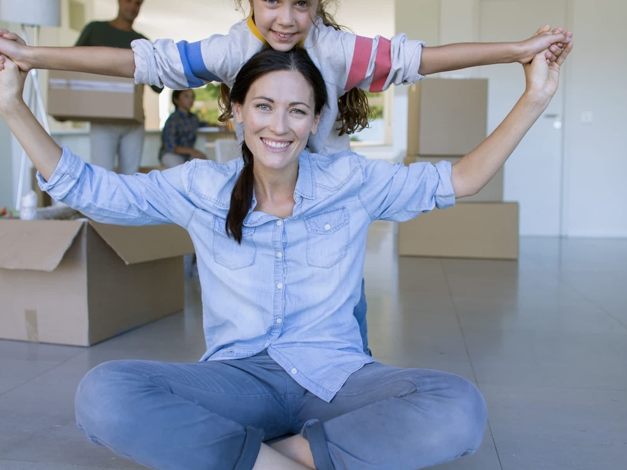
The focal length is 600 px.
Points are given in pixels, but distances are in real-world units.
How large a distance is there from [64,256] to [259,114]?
114 cm

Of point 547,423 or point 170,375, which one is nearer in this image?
point 170,375

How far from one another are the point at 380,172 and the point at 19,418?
3.28ft

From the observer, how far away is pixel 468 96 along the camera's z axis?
4140 millimetres

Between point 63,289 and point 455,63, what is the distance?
1.46m

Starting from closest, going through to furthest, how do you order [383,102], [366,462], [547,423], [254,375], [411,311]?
[366,462] → [254,375] → [547,423] → [411,311] → [383,102]

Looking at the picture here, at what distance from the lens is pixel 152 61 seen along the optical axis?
1216mm

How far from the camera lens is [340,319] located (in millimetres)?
1149

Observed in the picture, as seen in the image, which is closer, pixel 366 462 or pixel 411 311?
pixel 366 462

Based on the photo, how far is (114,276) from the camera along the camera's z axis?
2.09 metres

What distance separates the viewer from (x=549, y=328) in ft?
7.19

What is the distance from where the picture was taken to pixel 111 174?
3.65 ft

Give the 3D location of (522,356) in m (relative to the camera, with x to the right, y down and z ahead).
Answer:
(0.66, 0.38, 1.87)

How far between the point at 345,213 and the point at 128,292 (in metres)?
1.28

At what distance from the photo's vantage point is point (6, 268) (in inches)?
79.8

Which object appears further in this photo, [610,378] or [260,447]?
[610,378]

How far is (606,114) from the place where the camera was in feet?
18.2

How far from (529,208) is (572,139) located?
759 millimetres

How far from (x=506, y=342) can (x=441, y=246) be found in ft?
7.35

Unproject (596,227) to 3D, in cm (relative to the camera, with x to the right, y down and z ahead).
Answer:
(273, -7, 570)

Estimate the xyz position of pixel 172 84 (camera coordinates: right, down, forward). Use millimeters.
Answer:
(-298, -320, 1260)

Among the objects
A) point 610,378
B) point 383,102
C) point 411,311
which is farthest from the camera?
point 383,102

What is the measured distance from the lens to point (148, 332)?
7.07ft
